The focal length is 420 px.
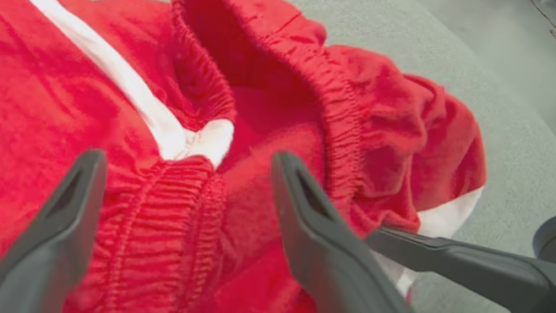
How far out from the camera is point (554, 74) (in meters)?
2.179

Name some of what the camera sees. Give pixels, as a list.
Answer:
- gathered elastic waistband (157,249)

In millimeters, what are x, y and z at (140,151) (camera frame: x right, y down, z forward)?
(-39, -1, 115)

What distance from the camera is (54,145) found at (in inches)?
4.09

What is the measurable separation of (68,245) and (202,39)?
9.5cm

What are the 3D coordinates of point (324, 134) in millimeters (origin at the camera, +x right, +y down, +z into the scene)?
(15, -7, 145)

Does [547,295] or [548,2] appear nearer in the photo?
[547,295]

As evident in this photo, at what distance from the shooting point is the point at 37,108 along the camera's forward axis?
10.4 centimetres

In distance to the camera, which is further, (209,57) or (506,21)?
(506,21)

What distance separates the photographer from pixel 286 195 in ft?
0.304

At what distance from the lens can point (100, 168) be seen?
9.1cm

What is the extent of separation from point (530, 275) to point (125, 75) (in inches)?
5.80

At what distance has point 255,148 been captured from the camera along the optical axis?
5.53 inches

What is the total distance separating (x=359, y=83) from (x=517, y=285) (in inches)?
3.35

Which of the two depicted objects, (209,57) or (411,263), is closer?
(209,57)

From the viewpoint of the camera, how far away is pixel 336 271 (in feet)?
0.256

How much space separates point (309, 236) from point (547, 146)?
489 millimetres

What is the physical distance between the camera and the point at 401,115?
0.521ft
